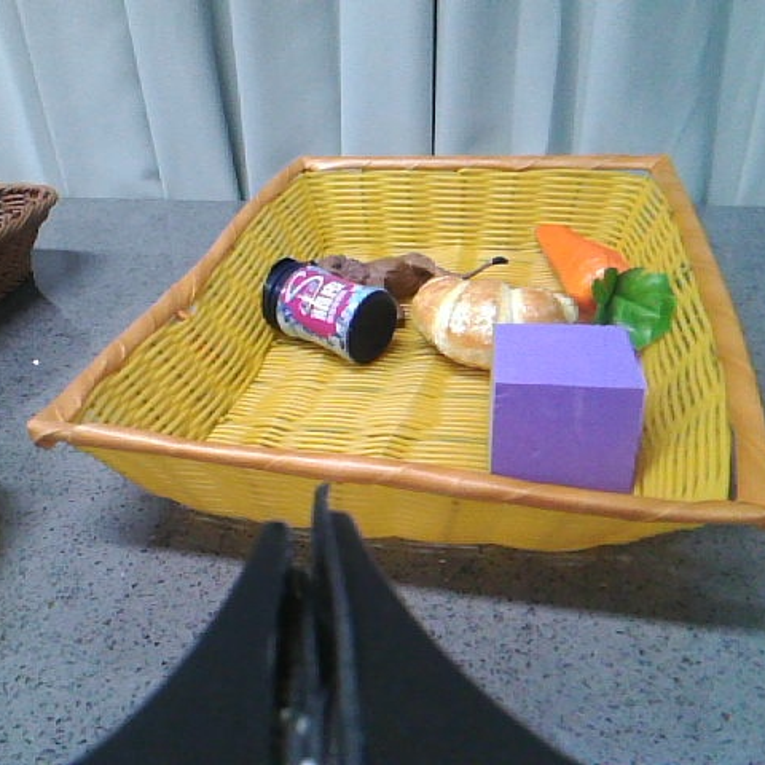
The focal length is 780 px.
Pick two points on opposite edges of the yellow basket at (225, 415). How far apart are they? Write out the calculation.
Real size: about 29.9 cm
Edges: (101, 353), (746, 353)
Apparent size = 746 - 101 = 645 px
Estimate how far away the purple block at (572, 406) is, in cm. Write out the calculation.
Real size: about 6.0 cm
Edges: (491, 403), (642, 410)
Apparent size = sqrt((642 - 491)^2 + (410 - 403)^2) = 151 px
Distance from the camera = focal length * real size / apparent size = 780 * 6.0 / 151 = 31.0 cm
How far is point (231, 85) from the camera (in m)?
0.76
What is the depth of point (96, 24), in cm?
75.2
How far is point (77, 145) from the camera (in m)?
0.82
